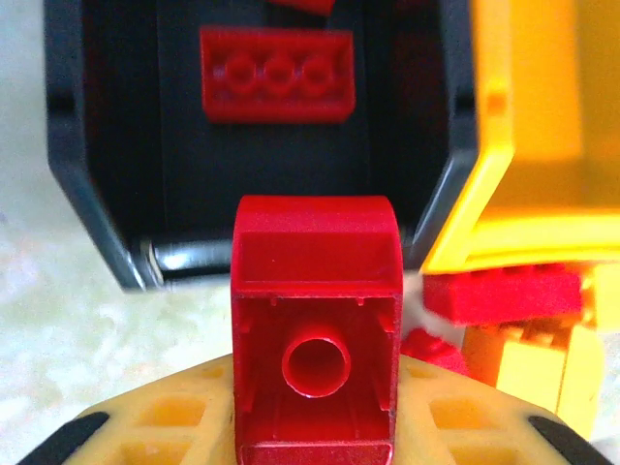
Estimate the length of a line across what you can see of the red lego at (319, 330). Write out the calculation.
Physical size: about 2.9 cm
Edge pixels: (232, 330), (399, 330)
Size in pixels = 399 - 232 = 167 px
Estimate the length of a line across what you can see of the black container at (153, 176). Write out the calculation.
Physical size: about 11.8 cm
Edge pixels: (48, 143), (476, 143)
Size in pixels = 476 - 48 = 428 px
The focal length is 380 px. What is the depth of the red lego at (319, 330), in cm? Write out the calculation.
Distance from the camera = focal length * physical size / size in pixels = 380 * 2.9 / 167 = 6.6 cm
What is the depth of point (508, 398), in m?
0.068
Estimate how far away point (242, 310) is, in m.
0.067
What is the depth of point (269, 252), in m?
0.066
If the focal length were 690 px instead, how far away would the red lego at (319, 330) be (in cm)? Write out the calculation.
Distance from the camera = focal length * physical size / size in pixels = 690 * 2.9 / 167 = 12.0 cm
